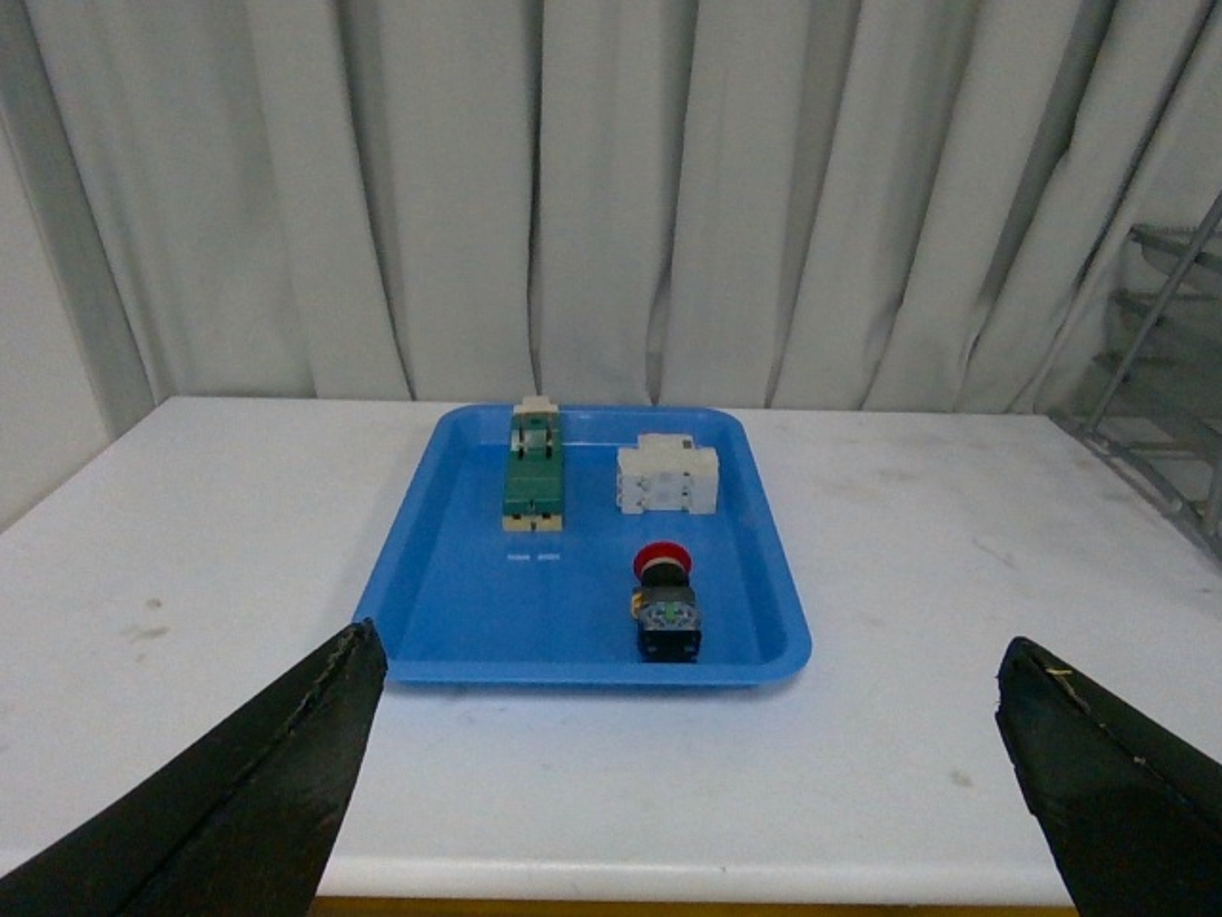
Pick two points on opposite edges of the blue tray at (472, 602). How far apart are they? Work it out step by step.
Actual span ≈ 25.7 cm
Edge pixels: (387, 543), (782, 548)
Span in pixels = √((782 − 387)² + (548 − 543)²) = 395 px
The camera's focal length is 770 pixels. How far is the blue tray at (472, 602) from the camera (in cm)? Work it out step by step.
Depth = focal length × actual span / span in pixels = 770 × 25.7 / 395 = 50.1 cm
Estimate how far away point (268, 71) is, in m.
0.567
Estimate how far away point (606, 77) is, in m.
0.566
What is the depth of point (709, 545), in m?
0.552
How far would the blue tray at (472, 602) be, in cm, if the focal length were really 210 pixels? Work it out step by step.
Depth = focal length × actual span / span in pixels = 210 × 25.7 / 395 = 13.7 cm
